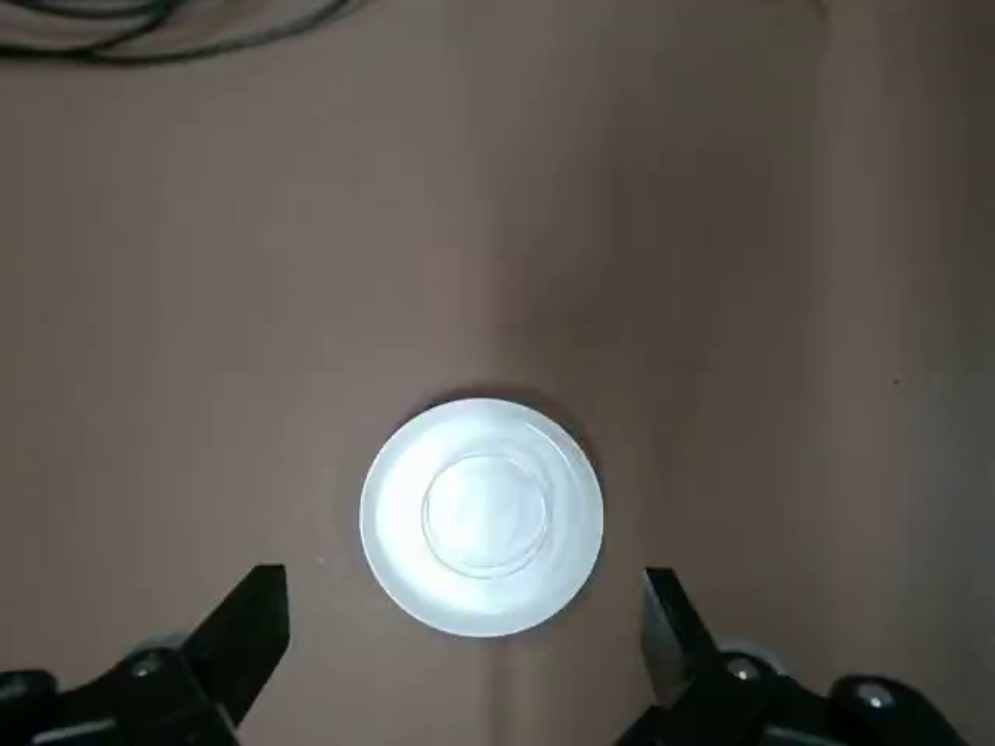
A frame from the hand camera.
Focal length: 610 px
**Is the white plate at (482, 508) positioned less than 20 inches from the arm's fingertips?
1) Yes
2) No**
1)

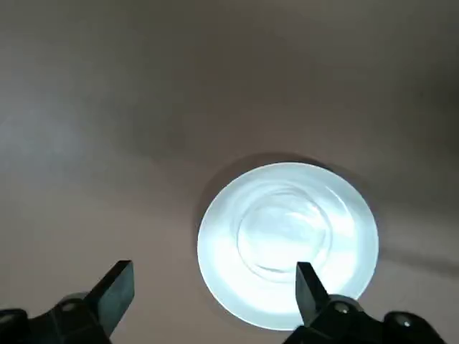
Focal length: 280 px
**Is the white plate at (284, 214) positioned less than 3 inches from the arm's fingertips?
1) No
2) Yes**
1)

